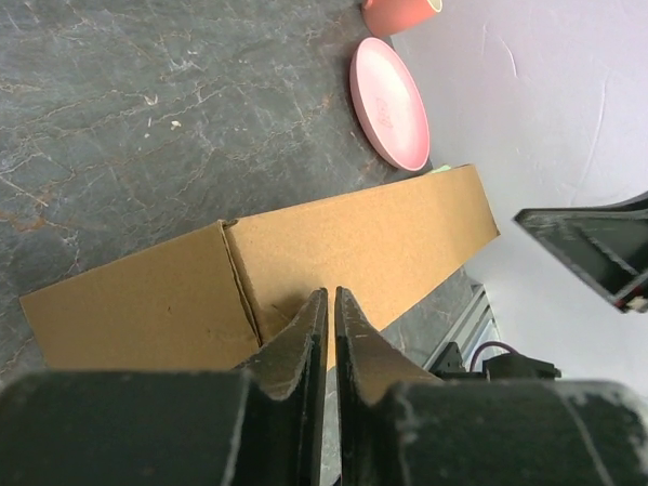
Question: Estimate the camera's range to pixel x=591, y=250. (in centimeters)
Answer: approx. 29.4 cm

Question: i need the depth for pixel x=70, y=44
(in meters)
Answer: approx. 0.290 m

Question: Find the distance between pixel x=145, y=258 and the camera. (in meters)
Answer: approx. 0.159 m

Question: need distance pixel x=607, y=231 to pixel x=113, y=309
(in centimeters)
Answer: approx. 30.9 cm

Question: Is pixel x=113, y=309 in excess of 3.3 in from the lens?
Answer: yes

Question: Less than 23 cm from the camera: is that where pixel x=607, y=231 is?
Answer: no

